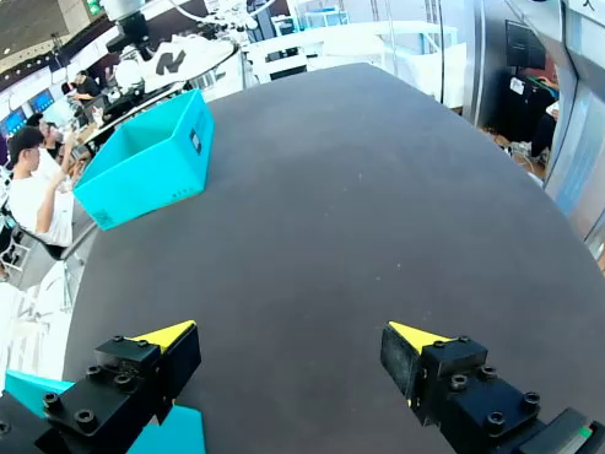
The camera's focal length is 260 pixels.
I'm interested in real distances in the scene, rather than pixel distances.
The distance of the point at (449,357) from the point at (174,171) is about 512 mm.
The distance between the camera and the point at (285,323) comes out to 297 mm.
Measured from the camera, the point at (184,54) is 449 mm away.
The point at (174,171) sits 455 mm from the camera.
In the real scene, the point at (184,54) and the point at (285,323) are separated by 584 mm, point to point.
